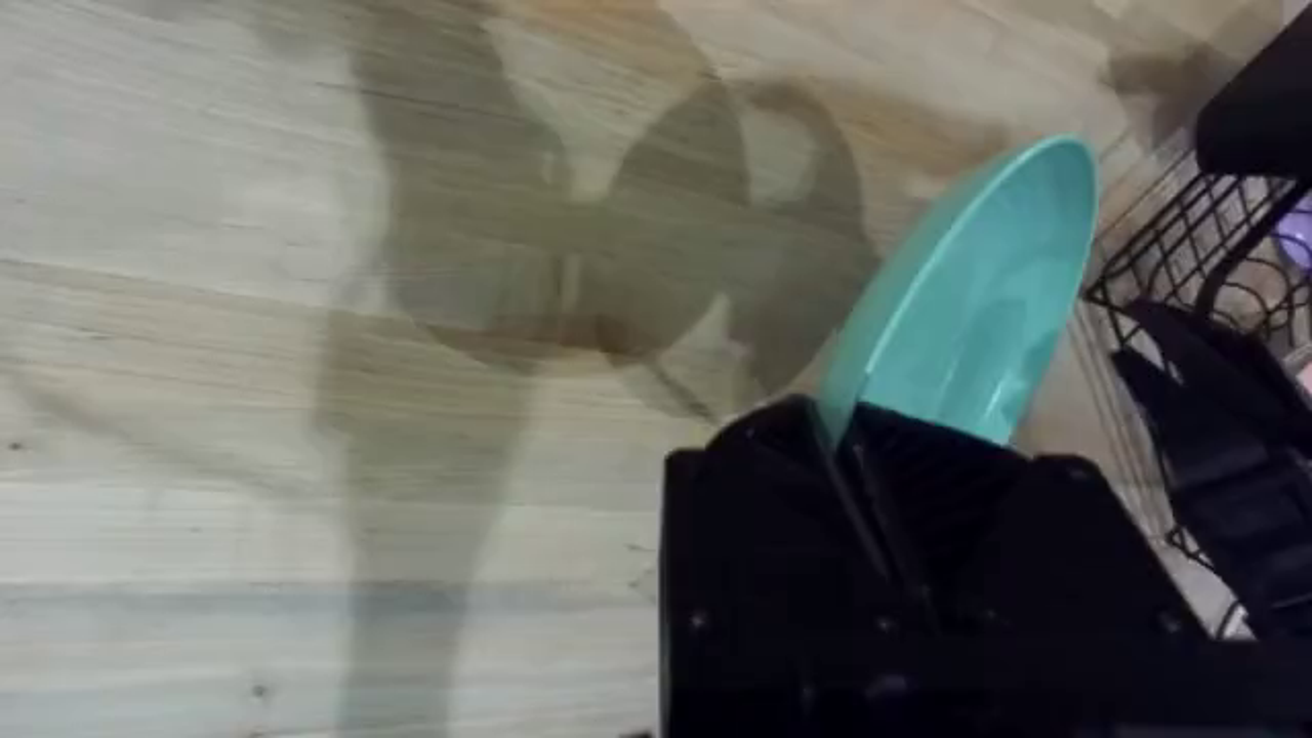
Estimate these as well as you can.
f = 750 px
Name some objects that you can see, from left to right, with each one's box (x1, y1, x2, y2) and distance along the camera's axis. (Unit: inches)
1. black wire basket: [1084, 160, 1312, 357], 22.5 in
2. purple object: [1275, 199, 1312, 271], 23.4 in

